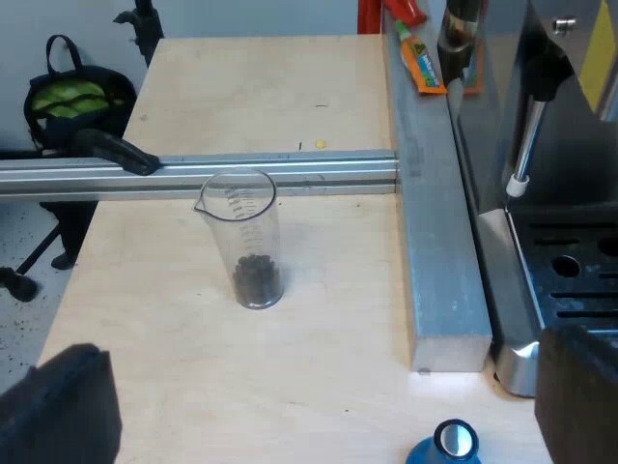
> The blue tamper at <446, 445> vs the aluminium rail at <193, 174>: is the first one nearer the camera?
Yes.
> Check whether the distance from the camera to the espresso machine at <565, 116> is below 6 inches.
No.
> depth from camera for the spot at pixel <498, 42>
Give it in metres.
0.410
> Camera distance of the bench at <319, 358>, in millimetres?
443
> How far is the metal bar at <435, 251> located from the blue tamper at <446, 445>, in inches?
6.1
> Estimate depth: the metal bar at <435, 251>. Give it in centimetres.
43.7
